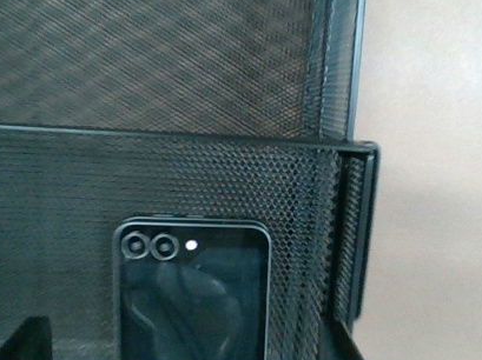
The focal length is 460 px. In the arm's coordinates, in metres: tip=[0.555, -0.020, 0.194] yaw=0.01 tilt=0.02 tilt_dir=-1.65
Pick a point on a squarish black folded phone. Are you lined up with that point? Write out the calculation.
Squarish black folded phone: pixel (191, 301)
Going straight down, the gripper lands at: (195, 280)
Gap right in the picture ≈ -0.002 m
Gap up in the picture ≈ -0.011 m
Picture right, in the arm's axes = (cos(yaw), sin(yaw)) = (cos(0.01), sin(0.01)) = (1.000, 0.010)
Picture up, in the arm's axes = (-sin(yaw), cos(yaw)) = (-0.010, 1.000)
Move = gap right × picture right + gap up × picture up = -0.002 × (1.000, 0.010) + (-0.011) × (-0.010, 1.000) = (-0.002, -0.011) m
Target = tip + move = (0.555, -0.020) + (-0.002, -0.011) = (0.553, -0.031) m
Length of the move = √((-0.002)² + (-0.011)²) = 0.011 m
Lined up (within 0.02 m)? 0.011 < 0.02, so yes
